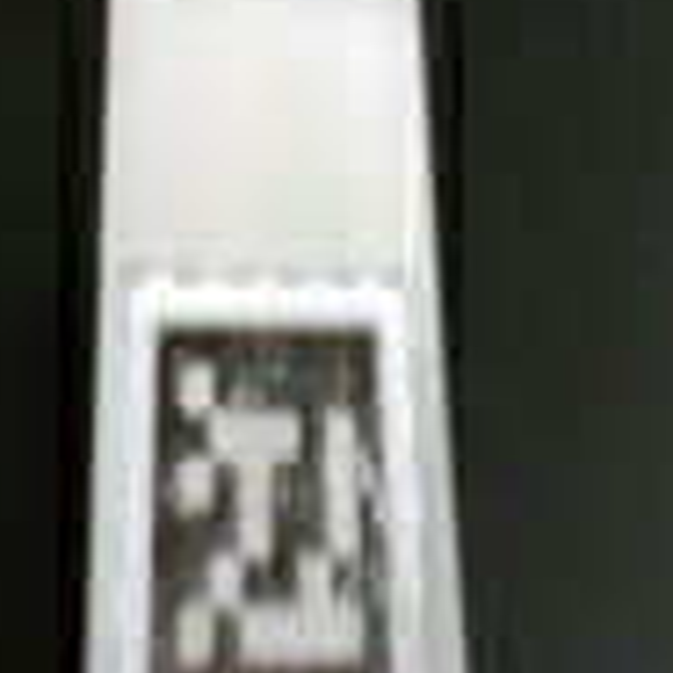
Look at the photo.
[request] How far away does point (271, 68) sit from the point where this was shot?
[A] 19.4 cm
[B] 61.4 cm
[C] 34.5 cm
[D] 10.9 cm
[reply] [D]
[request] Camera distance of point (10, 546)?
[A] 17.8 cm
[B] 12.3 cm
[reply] [B]
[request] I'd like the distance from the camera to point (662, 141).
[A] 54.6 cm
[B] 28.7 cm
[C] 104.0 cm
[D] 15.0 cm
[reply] [D]
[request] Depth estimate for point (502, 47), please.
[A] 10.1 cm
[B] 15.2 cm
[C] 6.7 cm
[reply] [B]
